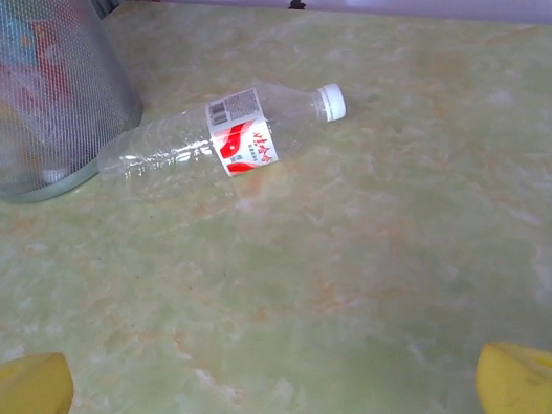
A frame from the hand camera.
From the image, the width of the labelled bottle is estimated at 3 inches.
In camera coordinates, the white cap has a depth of 14 inches.
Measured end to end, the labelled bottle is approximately 9 inches.
